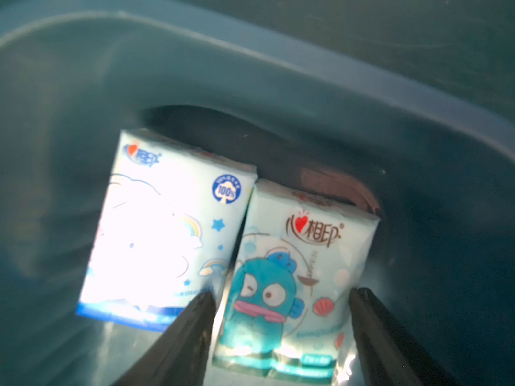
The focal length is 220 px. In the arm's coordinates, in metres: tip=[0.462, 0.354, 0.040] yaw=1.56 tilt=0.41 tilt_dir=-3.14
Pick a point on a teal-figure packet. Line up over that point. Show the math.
Teal-figure packet: pixel (308, 236)
Where the gripper would land: (278, 308)
Offset right in the picture ~ 0.012 m
Offset up in the picture ~ 0.032 m
Picture right, in the arm's axes = (cos(yaw), sin(yaw)) = (cos(1.56), sin(1.56)) = (0.011, 1.000)
Picture up, in the arm's axes = (-sin(yaw), cos(yaw)) = (-1.000, 0.011)
Move = offset right * picture right + offset up * picture up = 0.012 * (0.011, 1.000) + 0.032 * (-1.000, 0.011) = (-0.032, 0.012) m
Goal = tip + move = (0.462, 0.354) + (-0.032, 0.012) = (0.430, 0.366) m
Distance to move = sqrt((-0.032)**2 + 0.012**2) = 0.034 m
Lined up already (within 0.02 m)? 0.034 >= 0.02, so no
